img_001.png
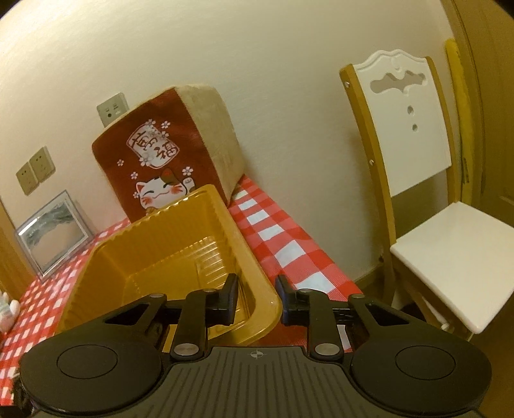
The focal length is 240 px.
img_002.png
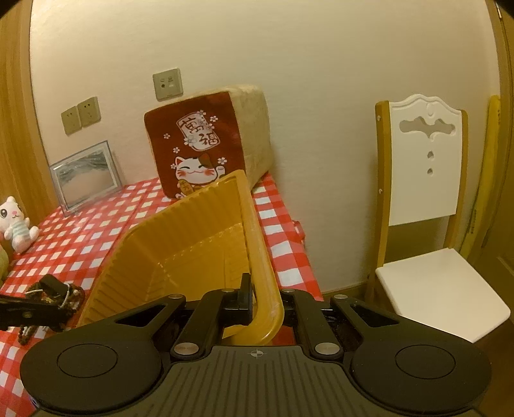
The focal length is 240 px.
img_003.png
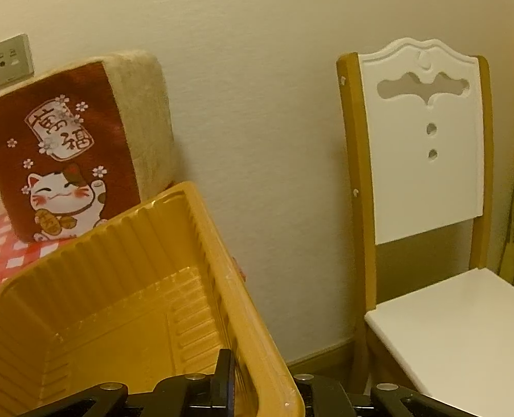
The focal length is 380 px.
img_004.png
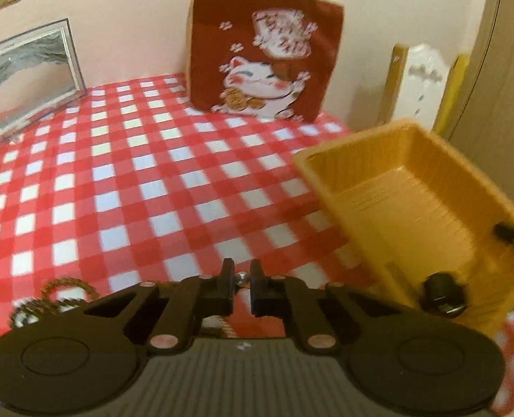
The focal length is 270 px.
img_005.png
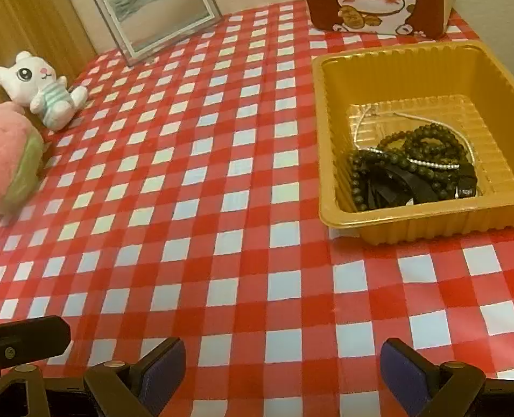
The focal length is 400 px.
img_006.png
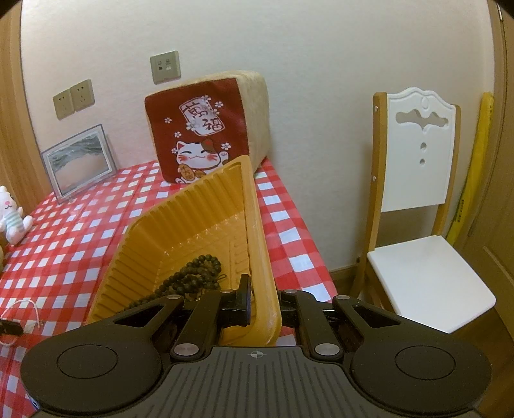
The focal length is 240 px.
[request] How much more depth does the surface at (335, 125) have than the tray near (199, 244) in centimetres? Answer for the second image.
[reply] 38.7 centimetres
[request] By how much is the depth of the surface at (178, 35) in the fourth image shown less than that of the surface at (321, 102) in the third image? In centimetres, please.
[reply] 34.2 centimetres
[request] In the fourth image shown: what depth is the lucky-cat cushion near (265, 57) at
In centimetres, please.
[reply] 36.8 centimetres
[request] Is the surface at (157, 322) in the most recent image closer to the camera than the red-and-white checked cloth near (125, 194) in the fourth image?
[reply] Yes
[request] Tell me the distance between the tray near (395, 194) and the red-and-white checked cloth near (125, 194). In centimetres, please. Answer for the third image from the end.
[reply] 33.6 centimetres
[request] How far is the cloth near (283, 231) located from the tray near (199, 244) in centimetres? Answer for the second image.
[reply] 12.9 centimetres
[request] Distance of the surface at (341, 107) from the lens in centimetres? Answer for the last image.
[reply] 69.6 centimetres
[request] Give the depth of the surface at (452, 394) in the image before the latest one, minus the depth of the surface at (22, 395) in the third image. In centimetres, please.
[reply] -13.2 centimetres
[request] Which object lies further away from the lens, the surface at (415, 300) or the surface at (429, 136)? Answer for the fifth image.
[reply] The surface at (429, 136)
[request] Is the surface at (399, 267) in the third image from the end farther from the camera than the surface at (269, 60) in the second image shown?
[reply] No
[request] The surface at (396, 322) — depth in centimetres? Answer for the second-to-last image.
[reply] 27.0 centimetres
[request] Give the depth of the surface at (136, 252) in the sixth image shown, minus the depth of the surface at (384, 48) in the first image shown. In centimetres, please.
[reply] -35.3 centimetres
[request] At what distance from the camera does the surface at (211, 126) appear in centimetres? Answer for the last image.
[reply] 43.8 centimetres
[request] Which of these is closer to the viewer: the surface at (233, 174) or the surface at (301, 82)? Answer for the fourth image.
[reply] The surface at (233, 174)
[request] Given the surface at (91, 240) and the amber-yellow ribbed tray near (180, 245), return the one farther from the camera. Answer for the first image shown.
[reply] The surface at (91, 240)
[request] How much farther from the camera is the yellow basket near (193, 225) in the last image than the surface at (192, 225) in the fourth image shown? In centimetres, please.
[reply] 4.0 centimetres
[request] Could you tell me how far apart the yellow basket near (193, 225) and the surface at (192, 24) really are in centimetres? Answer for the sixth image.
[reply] 60.2 centimetres
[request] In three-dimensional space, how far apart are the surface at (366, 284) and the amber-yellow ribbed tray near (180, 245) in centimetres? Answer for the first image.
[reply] 95.4 centimetres
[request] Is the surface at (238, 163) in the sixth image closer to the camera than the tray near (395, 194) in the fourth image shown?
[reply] Yes
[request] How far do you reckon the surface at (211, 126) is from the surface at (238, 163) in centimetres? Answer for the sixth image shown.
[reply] 21.7 centimetres
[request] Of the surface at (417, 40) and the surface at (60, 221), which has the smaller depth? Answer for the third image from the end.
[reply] The surface at (60, 221)
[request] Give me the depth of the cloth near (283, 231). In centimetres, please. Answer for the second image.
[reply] 36.7 centimetres
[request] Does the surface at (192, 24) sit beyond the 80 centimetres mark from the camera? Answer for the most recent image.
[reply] No
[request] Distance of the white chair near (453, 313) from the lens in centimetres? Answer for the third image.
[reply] 69.8 centimetres
